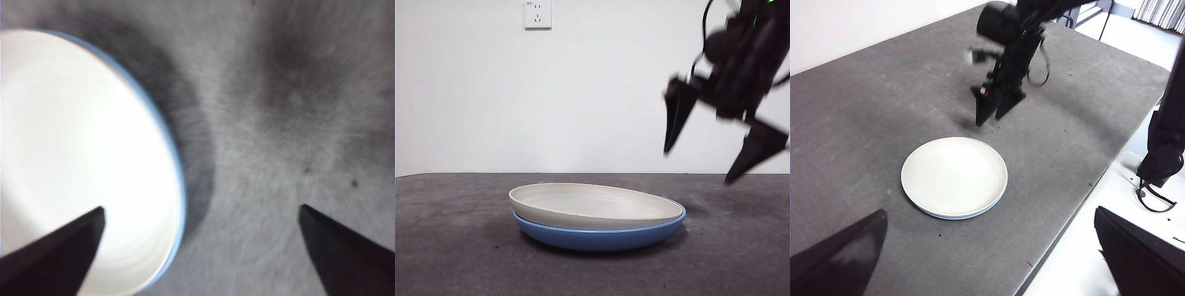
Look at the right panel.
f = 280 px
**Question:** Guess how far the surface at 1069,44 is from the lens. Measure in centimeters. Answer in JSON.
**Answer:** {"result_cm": 100.4}

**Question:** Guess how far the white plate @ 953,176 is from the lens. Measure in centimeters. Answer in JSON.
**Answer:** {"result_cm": 57.1}

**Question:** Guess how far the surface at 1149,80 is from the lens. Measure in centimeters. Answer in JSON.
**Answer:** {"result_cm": 87.9}

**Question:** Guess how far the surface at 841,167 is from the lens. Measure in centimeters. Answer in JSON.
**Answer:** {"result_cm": 56.7}

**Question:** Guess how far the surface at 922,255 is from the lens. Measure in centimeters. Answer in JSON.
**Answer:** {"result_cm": 46.1}

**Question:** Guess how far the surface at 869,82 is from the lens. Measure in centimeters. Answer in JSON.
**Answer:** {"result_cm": 76.2}

